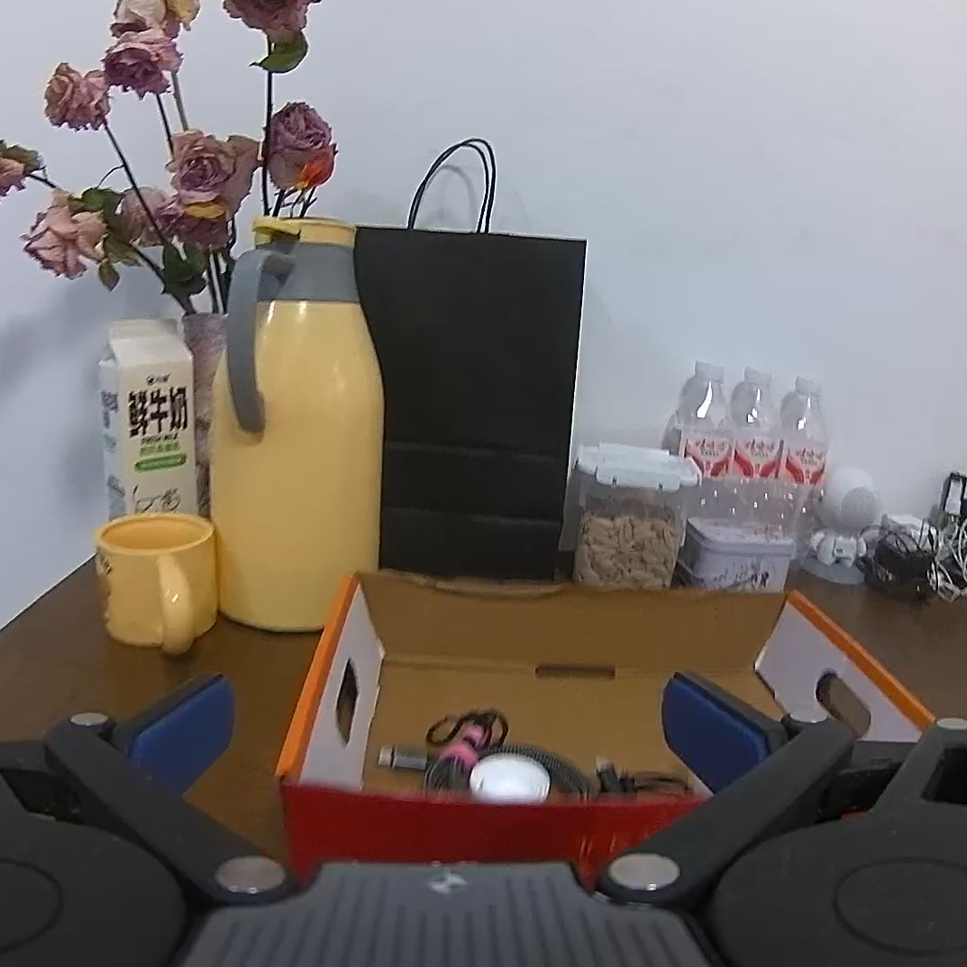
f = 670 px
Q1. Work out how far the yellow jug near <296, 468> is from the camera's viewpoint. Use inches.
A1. 18.7 in

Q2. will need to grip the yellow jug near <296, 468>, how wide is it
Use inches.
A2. 5.2 in

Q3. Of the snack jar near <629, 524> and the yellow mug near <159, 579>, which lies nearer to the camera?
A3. the yellow mug

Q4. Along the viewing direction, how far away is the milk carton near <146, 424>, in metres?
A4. 0.544 m

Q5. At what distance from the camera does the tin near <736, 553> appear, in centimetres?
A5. 61.5 cm

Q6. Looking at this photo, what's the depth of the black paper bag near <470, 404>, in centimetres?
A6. 60.7 cm

